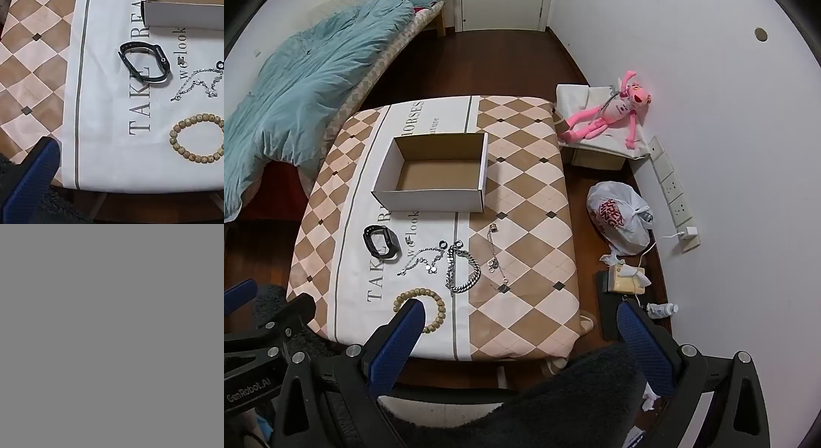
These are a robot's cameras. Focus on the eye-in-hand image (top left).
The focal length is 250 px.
The spot at (x=2, y=165) appears at a camera distance of 320mm.
The spot at (x=28, y=204) appears at a camera distance of 86mm.
The checkered tablecloth located at (x=36, y=51) appears at a camera distance of 375mm.
The spot at (x=141, y=205) appears at a camera distance of 734mm.
The spot at (x=153, y=122) appears at a camera distance of 331mm.
The spot at (x=9, y=85) appears at a camera distance of 372mm.
From where the picture was taken, the spot at (x=143, y=125) is about 333mm away.
